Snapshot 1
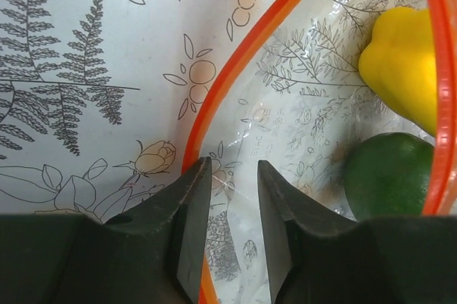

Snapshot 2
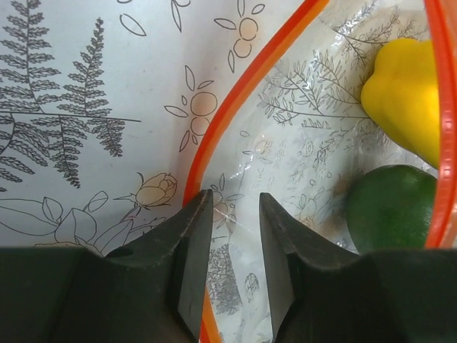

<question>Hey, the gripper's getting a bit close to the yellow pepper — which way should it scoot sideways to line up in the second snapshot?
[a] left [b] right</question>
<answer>b</answer>
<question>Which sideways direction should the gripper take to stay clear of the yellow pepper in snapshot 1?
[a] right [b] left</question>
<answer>b</answer>
